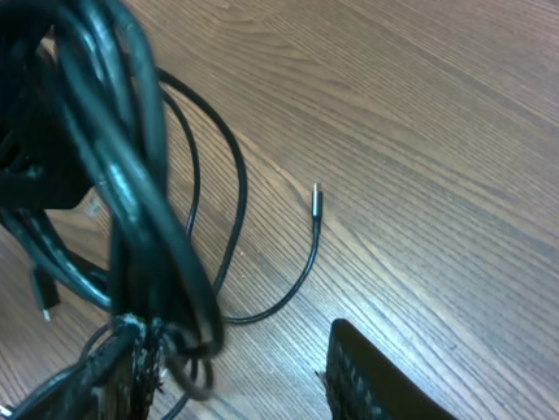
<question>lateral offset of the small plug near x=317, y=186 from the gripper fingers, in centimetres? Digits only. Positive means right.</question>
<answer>+6.2</answer>
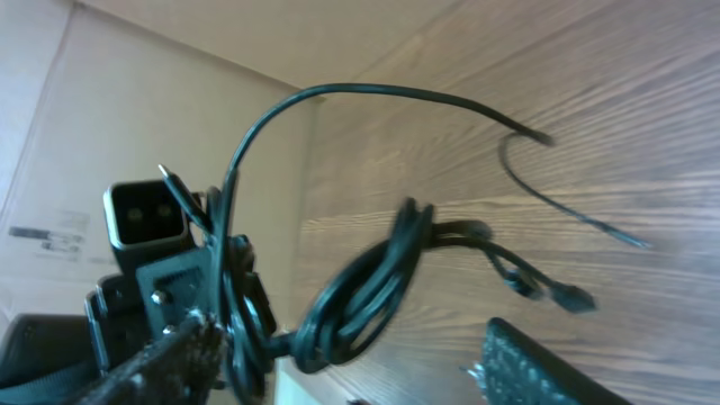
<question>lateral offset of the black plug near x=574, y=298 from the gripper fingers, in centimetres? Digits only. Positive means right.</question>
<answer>+23.4</answer>
